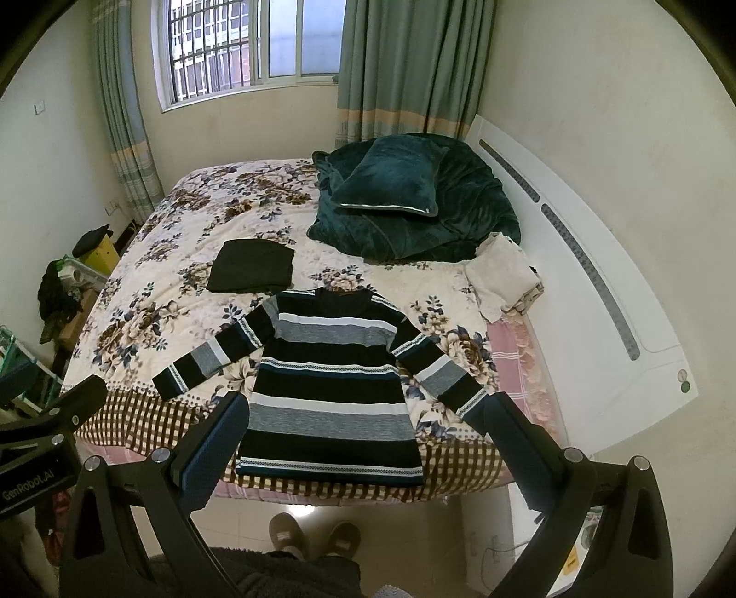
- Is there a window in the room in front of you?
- Yes, there is a window with curtains beside it.
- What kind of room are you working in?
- A bedroom
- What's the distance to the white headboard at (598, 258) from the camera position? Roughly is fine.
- 62 centimeters.
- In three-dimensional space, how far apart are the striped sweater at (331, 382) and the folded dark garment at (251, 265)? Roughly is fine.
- 52 centimeters.
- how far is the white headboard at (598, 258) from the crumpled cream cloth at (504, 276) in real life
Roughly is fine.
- 35 centimeters.
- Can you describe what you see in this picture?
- A striped long-sleeved sweater is spread out on a bed with a floral cover, with a folded dark garment, a cream cloth, and a dark teal pillow and blanket behind it.
